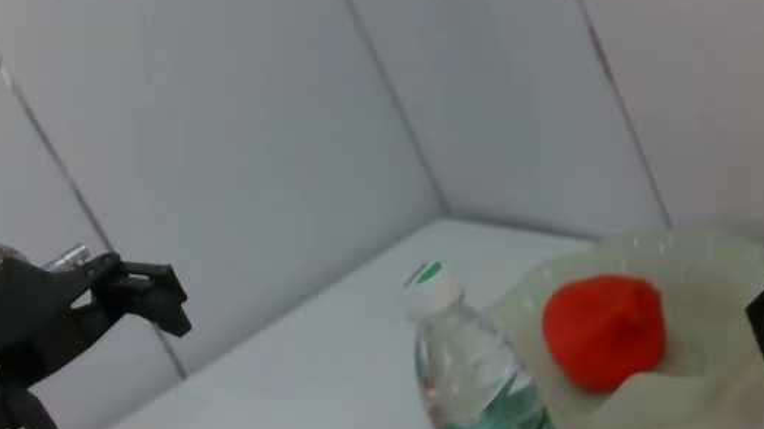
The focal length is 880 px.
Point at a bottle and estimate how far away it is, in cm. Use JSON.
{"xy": [488, 416], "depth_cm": 46.0}
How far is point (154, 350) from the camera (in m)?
0.933
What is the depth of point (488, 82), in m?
0.848
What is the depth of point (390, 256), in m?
1.008
